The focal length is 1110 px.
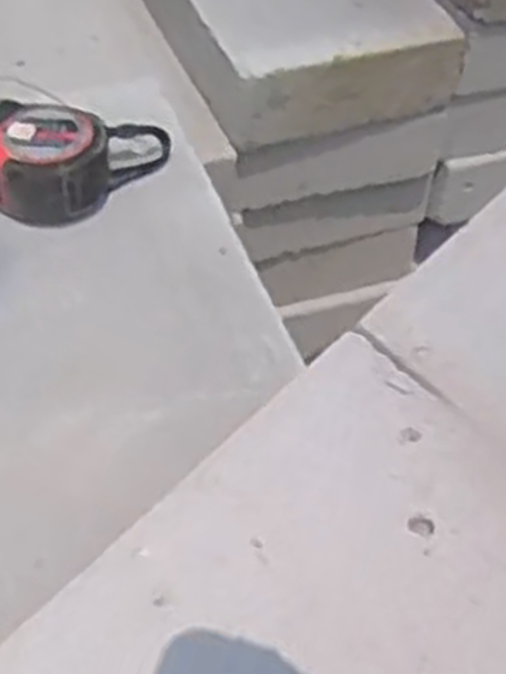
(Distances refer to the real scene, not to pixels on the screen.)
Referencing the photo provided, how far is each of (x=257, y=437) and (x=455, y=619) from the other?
0.102 meters

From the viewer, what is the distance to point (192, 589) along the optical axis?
0.403 metres

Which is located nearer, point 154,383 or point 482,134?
point 154,383

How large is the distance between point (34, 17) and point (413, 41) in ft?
1.177

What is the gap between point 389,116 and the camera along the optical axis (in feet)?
3.054

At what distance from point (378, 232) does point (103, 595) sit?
2.414 ft

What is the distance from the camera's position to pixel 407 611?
1.389ft

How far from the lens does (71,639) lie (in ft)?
1.259

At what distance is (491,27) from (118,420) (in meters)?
0.520

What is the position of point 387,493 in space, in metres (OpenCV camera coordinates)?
(0.055, 0.063, 0.452)

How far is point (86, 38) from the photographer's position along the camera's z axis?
39.82 inches

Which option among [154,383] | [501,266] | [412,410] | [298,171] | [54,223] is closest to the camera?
[412,410]

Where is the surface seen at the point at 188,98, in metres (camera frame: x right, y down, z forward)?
(-0.055, -0.206, 0.946)

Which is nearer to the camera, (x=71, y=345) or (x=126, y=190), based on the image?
(x=71, y=345)

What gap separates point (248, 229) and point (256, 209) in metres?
0.033

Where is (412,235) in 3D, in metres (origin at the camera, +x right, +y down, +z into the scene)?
(0.159, -0.102, 1.099)

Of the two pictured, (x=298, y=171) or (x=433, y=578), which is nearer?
(x=433, y=578)

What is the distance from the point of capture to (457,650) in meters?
0.420

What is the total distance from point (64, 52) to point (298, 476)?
0.669m

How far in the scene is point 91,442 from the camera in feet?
1.919

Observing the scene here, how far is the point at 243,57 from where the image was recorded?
2.823 ft

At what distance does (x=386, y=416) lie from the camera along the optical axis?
1.556 ft

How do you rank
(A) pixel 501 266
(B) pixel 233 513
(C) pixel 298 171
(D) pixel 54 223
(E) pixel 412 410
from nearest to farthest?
(B) pixel 233 513
(E) pixel 412 410
(A) pixel 501 266
(D) pixel 54 223
(C) pixel 298 171
